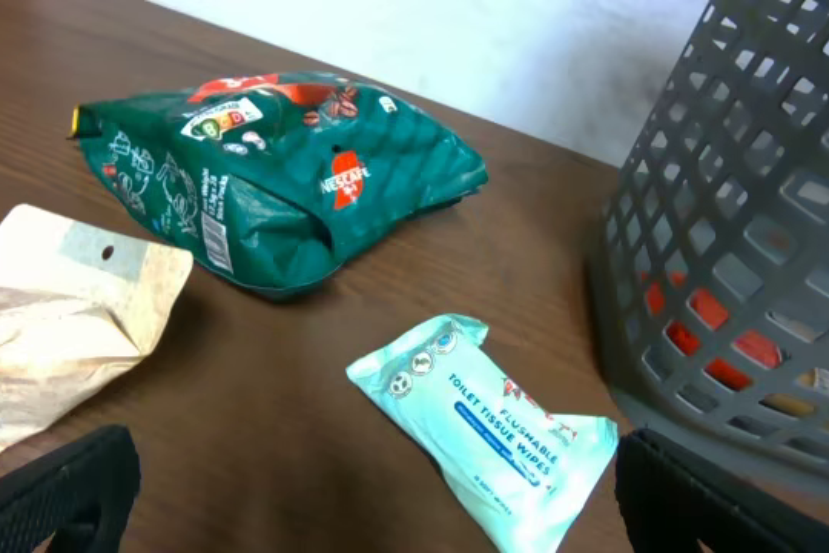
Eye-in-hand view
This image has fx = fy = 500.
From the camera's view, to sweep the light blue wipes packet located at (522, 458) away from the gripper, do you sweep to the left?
no
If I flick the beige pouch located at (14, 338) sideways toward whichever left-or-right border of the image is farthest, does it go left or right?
right
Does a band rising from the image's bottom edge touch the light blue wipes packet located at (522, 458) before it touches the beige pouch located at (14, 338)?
yes
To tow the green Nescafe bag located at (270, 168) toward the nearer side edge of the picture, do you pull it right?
no
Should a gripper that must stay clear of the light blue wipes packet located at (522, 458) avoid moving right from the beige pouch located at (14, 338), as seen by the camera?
yes
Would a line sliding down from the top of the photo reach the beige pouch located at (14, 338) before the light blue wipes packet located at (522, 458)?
yes
